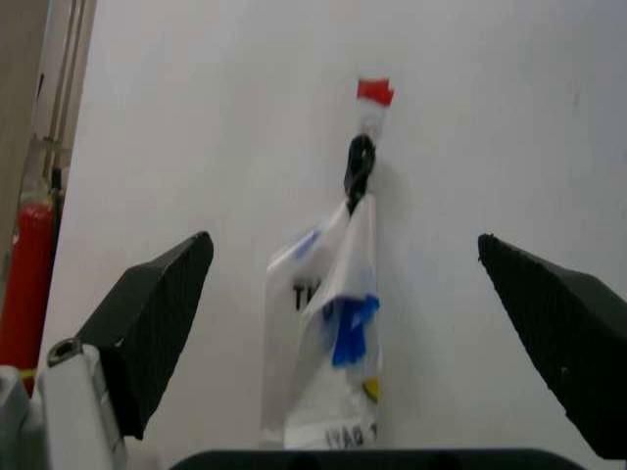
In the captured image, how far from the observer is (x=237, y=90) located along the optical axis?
61.3 centimetres

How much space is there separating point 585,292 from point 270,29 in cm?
61.2

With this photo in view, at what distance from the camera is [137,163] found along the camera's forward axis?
712 mm

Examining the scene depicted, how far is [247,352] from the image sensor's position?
55.6 cm

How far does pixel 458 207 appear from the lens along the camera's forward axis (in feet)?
1.44

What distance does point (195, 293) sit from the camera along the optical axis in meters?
0.11

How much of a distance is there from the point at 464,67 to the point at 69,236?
918 millimetres

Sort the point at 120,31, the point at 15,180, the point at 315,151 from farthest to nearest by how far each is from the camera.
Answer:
the point at 15,180 > the point at 120,31 > the point at 315,151

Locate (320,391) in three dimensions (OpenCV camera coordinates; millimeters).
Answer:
(14, 156, 428)

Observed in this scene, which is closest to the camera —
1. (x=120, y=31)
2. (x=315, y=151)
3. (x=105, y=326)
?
(x=105, y=326)

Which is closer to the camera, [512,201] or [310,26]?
[512,201]

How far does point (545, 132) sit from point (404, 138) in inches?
6.99

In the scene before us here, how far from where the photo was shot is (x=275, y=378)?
486 millimetres

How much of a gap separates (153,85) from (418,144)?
59.1 centimetres

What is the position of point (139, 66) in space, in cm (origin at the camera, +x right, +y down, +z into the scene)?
(-40.1, -30.0, 73.8)

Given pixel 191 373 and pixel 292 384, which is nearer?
pixel 292 384

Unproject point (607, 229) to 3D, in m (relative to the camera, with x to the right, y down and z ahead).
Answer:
(0.352, -0.006, 0.372)

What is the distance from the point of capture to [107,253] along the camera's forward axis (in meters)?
0.73

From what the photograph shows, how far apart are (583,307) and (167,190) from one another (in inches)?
27.64

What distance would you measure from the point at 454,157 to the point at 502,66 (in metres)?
0.11

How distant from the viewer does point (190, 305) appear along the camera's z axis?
10.4 centimetres

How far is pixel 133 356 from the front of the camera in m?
0.07

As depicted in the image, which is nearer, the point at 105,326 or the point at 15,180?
the point at 105,326
